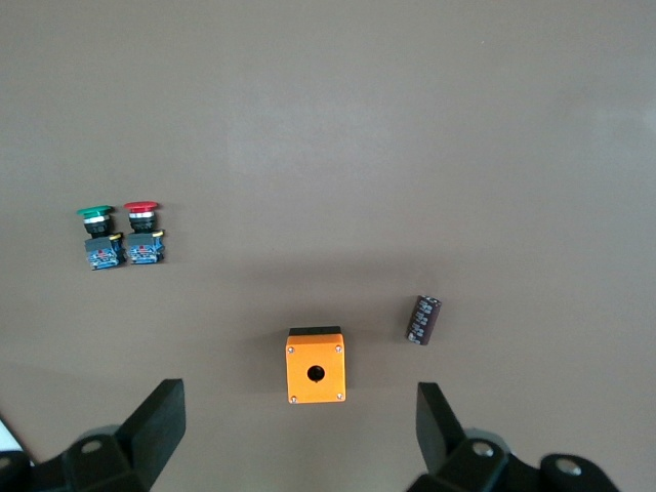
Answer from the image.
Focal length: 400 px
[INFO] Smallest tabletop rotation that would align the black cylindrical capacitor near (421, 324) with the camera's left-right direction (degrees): 72
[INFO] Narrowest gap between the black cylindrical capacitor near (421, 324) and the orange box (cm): 9.1
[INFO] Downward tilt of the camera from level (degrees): 81
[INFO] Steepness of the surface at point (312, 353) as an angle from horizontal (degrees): 3
